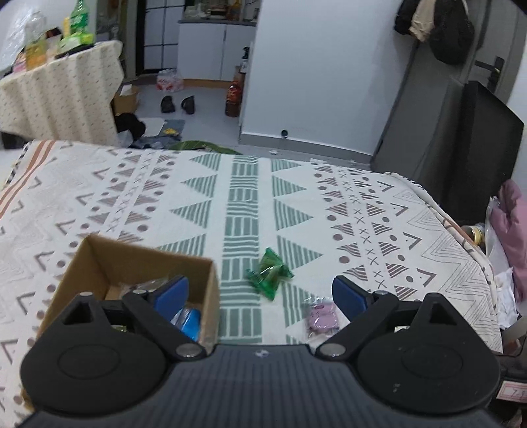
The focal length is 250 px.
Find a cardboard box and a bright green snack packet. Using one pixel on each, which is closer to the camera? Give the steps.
Cardboard box: pixel (103, 263), depth ≈ 24.9 cm
Bright green snack packet: pixel (264, 280), depth ≈ 31.2 cm
Depths: 24.9 < 31.2
Closer: cardboard box
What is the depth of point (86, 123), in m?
0.623
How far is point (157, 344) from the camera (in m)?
0.062
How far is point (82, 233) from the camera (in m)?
0.342
